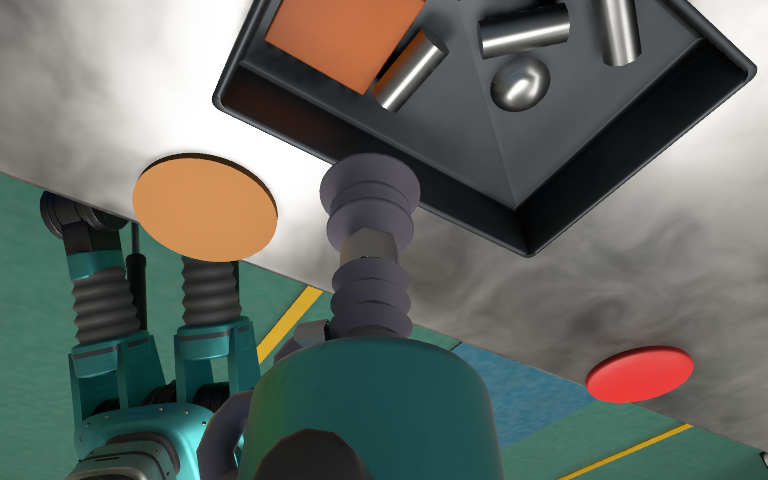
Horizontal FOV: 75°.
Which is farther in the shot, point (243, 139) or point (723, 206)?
point (723, 206)

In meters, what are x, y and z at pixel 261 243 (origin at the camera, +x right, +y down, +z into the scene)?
(-0.075, 0.002, 0.307)

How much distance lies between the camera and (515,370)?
2080 millimetres

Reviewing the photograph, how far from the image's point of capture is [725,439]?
2687 mm

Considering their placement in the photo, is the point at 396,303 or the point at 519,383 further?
the point at 519,383

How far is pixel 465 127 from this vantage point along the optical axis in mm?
254

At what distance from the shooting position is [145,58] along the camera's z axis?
227 mm

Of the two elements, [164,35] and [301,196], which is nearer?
[164,35]

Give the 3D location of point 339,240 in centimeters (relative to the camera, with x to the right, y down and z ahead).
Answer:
(-1.0, 0.0, 11.4)

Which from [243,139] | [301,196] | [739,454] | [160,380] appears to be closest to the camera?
[243,139]

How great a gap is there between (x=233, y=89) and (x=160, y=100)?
2.13 inches

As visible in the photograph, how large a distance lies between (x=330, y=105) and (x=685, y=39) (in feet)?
0.54

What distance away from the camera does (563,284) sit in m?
0.35

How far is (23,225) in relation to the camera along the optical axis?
1435mm

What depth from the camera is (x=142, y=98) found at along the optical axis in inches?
9.51

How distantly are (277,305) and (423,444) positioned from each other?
68.00 inches

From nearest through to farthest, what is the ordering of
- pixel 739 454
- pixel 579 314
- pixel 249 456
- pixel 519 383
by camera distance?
pixel 249 456 → pixel 579 314 → pixel 519 383 → pixel 739 454

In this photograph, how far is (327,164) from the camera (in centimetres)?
27.3

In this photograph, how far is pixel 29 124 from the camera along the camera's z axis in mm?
249

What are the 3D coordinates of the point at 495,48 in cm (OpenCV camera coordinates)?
(4.7, -8.0, 20.9)

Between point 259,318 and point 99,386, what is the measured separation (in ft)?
3.13

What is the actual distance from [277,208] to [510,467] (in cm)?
300.3

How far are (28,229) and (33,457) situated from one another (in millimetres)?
1774
